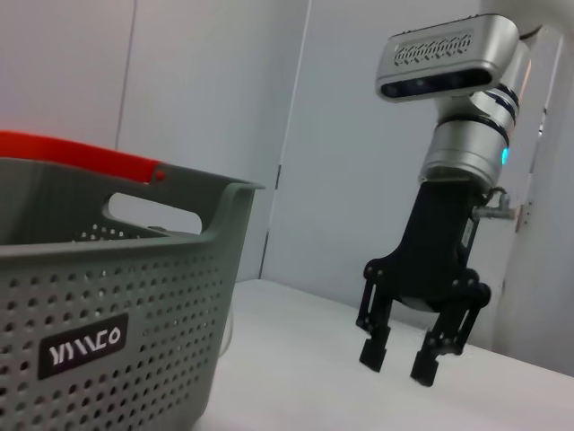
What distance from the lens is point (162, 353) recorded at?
0.350 metres

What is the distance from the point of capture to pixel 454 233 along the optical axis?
373mm

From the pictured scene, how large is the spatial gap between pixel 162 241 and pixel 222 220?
6.0 cm

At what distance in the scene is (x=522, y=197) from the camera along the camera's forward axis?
80.9 cm

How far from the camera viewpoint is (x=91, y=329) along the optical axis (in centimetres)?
28.6

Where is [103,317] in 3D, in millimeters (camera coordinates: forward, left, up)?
(292, 94, -52)

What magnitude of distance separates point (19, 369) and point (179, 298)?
114mm

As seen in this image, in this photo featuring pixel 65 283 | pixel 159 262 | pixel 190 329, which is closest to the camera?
pixel 65 283

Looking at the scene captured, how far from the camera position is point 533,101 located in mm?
791

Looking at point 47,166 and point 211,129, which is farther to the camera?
point 211,129

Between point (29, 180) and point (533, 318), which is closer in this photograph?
point (29, 180)

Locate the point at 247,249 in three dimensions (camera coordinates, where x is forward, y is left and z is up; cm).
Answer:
(91.8, 5.8, -5.1)

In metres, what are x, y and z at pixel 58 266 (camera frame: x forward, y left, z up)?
(0.258, 0.104, -0.022)

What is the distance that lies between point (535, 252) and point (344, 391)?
42.8cm

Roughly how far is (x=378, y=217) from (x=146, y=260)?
0.613 metres

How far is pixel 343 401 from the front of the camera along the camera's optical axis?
0.528 meters

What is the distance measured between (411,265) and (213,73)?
1.478ft

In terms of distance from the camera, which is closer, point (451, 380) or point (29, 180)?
point (29, 180)

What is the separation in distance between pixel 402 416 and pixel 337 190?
0.449 metres

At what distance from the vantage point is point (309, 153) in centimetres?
92.2

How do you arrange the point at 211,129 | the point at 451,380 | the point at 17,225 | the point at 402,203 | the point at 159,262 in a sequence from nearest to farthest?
the point at 159,262, the point at 17,225, the point at 451,380, the point at 211,129, the point at 402,203

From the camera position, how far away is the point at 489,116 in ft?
1.269

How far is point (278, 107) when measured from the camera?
896 millimetres
